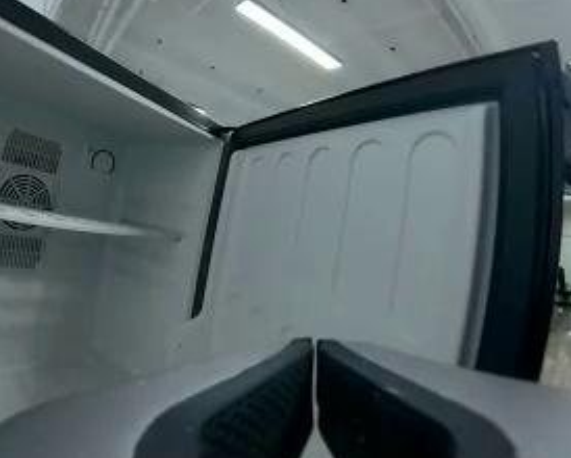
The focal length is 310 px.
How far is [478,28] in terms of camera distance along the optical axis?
259.1 cm

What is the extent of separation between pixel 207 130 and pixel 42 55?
0.258 m

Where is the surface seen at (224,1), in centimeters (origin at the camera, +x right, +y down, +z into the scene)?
(-81.2, -276.8, 323.5)

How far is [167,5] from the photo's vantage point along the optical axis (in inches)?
135.65

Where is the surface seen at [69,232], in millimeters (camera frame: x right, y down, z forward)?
(-365, 14, 485)

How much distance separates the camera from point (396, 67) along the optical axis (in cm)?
405.7

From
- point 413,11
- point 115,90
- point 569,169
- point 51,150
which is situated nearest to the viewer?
point 569,169

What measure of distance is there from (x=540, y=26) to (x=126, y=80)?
3.972 metres

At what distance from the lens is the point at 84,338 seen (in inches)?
20.81

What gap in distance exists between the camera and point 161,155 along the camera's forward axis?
0.531m

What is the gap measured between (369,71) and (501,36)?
208.3 cm

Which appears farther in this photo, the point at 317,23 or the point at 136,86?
the point at 317,23

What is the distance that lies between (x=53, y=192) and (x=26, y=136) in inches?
3.80

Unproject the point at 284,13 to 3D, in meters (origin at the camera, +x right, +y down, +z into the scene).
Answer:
(-0.055, -2.657, 3.339)

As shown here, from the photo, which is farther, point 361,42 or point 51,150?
point 361,42

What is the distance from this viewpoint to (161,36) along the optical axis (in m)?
4.228

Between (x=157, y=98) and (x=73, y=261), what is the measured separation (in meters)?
0.328

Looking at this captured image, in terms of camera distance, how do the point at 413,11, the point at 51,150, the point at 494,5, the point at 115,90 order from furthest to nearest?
the point at 413,11 > the point at 494,5 > the point at 51,150 > the point at 115,90

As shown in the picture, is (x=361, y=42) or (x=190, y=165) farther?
(x=361, y=42)

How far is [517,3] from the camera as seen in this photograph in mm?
2098

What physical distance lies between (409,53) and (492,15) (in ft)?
4.426

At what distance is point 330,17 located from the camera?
3264 millimetres

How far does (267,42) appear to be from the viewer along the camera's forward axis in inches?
159.41
